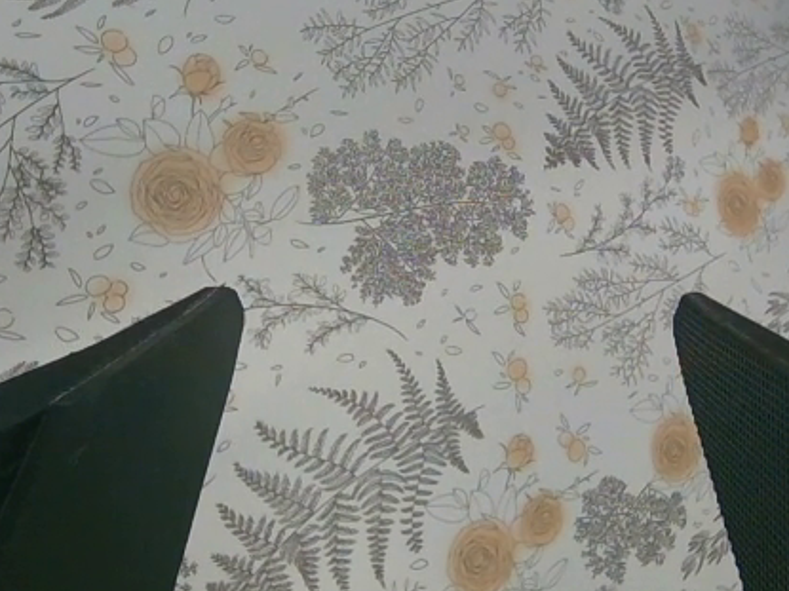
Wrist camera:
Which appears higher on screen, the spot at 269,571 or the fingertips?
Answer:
The fingertips.
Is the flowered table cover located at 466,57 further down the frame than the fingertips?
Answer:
No.
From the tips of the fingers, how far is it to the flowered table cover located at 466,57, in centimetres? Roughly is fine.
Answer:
Roughly 29 centimetres.
